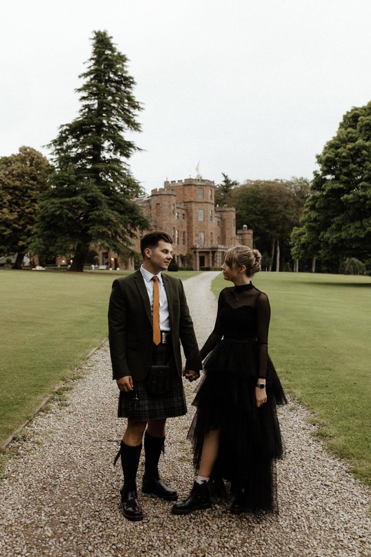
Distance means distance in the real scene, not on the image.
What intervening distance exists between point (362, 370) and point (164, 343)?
545 centimetres

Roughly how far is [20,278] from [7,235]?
15.7 m

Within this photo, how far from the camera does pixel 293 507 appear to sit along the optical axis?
10.5 ft

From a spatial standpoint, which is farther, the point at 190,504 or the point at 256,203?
the point at 256,203

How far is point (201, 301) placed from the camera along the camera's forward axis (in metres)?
17.4

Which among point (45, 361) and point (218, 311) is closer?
point (218, 311)

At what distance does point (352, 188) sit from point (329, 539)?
30780mm

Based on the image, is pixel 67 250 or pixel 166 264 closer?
pixel 166 264

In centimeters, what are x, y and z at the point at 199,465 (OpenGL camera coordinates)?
(11, -148, -339)

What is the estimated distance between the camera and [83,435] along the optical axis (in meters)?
4.59

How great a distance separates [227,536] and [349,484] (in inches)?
51.9

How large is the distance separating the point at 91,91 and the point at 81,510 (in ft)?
122

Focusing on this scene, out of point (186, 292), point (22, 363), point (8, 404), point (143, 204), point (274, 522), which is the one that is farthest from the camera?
point (143, 204)

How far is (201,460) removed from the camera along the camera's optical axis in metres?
3.26

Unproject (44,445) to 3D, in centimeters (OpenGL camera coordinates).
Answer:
(-142, -170, -432)

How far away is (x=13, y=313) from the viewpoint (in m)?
12.9

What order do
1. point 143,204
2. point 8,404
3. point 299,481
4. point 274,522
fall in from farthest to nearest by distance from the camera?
point 143,204
point 8,404
point 299,481
point 274,522

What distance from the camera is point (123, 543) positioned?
8.98 feet

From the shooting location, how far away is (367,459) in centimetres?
401

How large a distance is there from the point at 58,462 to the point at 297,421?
9.01ft

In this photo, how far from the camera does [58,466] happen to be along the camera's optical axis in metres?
3.86

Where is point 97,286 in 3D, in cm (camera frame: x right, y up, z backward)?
(-485, -42, -2359)

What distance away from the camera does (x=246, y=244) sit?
220ft
